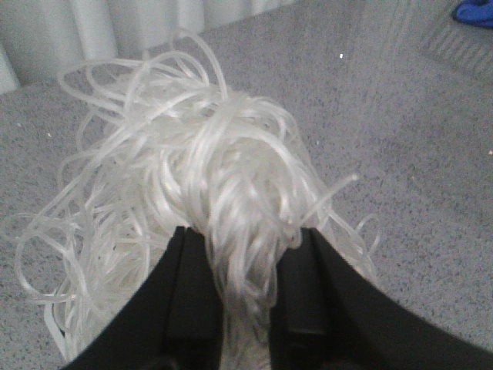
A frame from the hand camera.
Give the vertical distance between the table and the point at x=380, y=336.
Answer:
19.7 cm.
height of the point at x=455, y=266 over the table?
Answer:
0.0 cm.
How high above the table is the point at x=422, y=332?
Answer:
19.6 cm.
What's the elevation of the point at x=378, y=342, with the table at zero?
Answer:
19.9 cm.
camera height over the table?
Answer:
26.2 cm.
